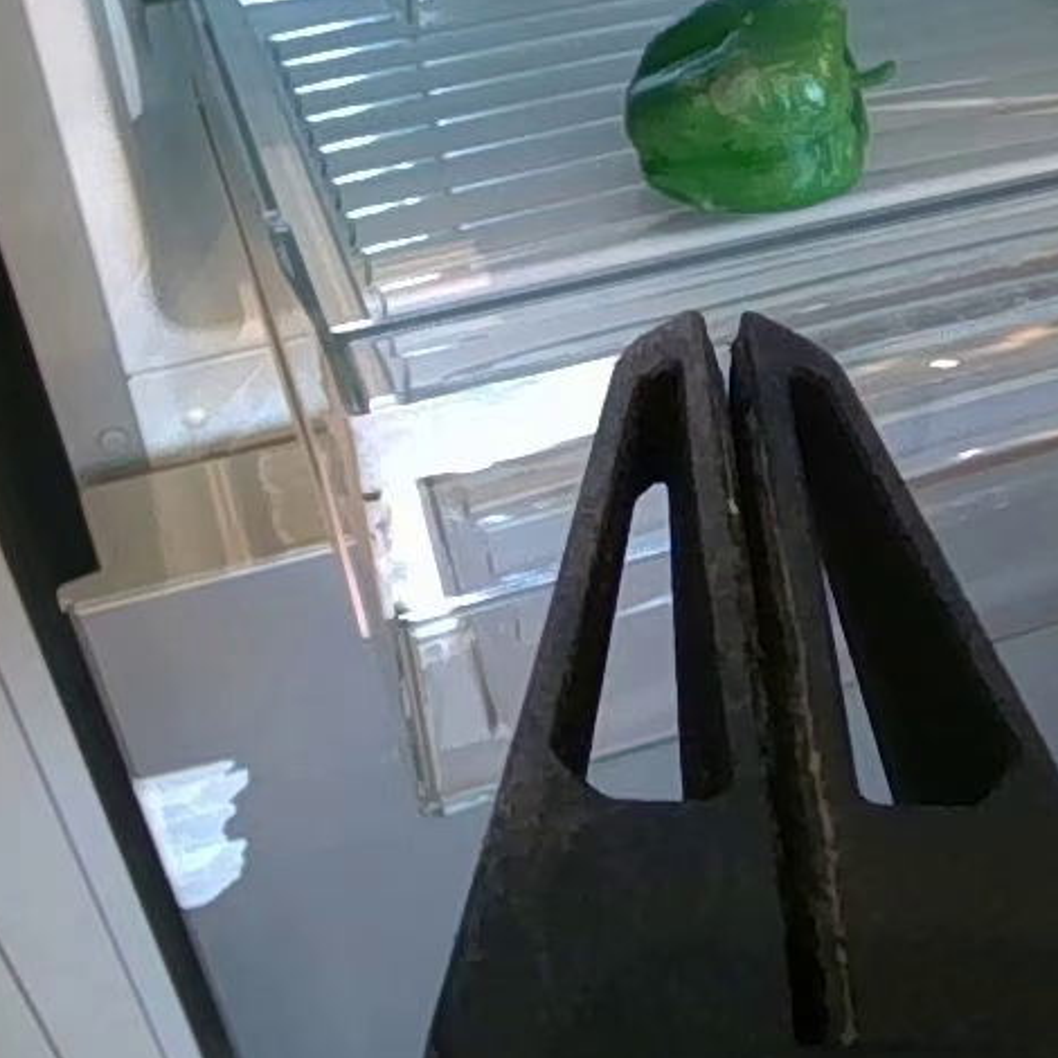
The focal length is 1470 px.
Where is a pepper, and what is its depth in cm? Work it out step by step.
Location: (752, 95)
Edges: (640, 164), (853, 58)
Size in pixels = √((853 − 640)² + (164 − 58)²) = 238 px
Actual size ≈ 8.3 cm
Depth = focal length × actual size ÷ size in pixels = 1470 × 8.3 ÷ 238 = 51.3 cm
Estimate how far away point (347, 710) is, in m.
0.568
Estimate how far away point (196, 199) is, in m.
0.503
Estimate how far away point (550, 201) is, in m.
0.565
